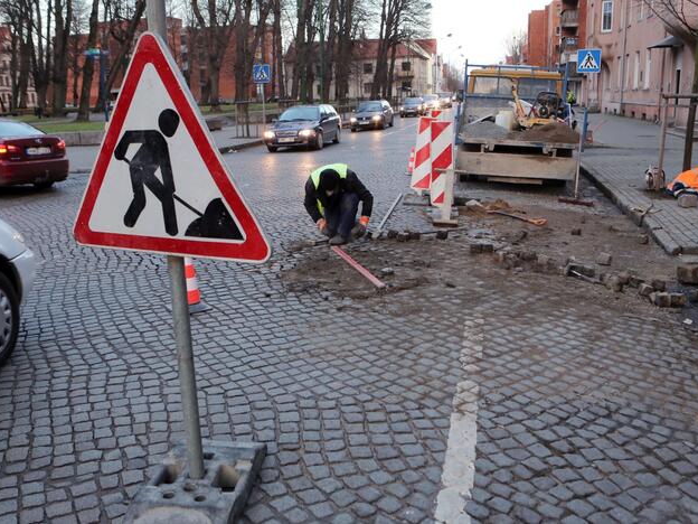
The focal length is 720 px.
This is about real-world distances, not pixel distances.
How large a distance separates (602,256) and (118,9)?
4180 cm

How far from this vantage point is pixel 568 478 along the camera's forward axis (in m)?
3.36

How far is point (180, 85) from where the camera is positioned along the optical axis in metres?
2.71

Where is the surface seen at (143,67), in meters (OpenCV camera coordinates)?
(-0.77, -0.73, 2.70)

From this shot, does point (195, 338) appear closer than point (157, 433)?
No

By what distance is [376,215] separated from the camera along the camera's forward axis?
10449 mm

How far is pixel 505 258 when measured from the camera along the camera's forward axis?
7573 millimetres

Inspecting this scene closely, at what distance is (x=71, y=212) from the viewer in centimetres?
1165

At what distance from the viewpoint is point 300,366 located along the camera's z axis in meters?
4.70

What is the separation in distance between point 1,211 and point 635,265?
32.5ft

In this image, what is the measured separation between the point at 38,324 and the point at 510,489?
4060 mm

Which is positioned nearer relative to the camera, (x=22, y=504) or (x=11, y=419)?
(x=22, y=504)

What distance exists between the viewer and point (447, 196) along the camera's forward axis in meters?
9.62

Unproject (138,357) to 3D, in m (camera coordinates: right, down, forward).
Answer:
(-1.44, 0.66, 4.90)

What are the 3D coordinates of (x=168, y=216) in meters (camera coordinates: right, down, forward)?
(-0.71, -0.18, 2.81)

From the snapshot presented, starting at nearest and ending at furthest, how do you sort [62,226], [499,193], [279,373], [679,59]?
1. [279,373]
2. [62,226]
3. [499,193]
4. [679,59]

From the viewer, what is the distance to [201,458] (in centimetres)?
314

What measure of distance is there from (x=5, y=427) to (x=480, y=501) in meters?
2.54

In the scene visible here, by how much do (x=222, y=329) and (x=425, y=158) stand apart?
608 cm

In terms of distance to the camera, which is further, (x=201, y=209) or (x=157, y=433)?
(x=157, y=433)

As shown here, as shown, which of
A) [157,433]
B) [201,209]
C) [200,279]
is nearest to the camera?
[201,209]

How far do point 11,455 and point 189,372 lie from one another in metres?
1.29

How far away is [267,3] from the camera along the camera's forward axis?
143ft
